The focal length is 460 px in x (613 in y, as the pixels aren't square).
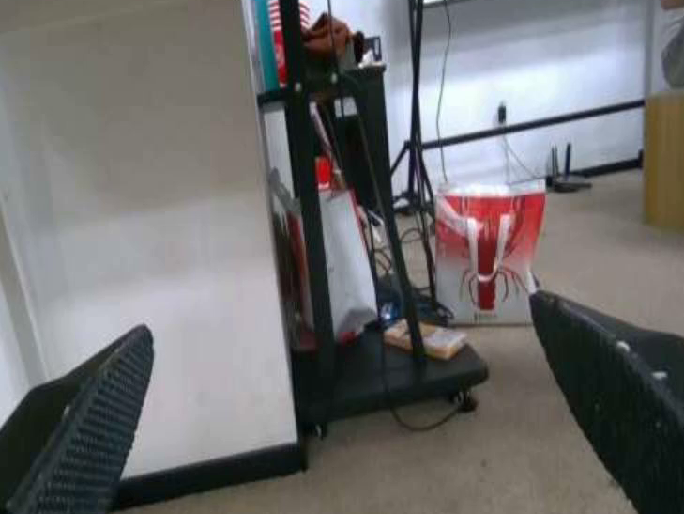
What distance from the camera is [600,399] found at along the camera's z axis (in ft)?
0.311

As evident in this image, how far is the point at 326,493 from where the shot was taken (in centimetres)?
84.0

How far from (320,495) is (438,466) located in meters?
0.227

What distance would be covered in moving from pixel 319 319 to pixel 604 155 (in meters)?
2.842

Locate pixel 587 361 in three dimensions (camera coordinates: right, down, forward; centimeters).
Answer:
(5.1, 1.6, 9.9)

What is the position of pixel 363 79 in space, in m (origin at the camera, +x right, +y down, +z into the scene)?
(0.045, -0.274, 0.973)

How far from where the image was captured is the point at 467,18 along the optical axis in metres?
2.876

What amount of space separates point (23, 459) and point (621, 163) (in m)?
3.665

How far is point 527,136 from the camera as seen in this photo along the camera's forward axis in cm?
303.9

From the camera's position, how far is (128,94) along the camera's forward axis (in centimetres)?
74.3

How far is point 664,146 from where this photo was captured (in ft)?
6.275

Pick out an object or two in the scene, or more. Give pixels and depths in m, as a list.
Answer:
- black cart (375, 373): 1.037 m

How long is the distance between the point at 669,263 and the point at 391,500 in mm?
1326

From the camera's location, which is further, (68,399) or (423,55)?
(423,55)

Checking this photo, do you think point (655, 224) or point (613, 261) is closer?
point (613, 261)

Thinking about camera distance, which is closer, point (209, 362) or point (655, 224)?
point (209, 362)

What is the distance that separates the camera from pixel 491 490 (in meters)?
0.801

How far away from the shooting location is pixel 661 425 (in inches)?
3.08
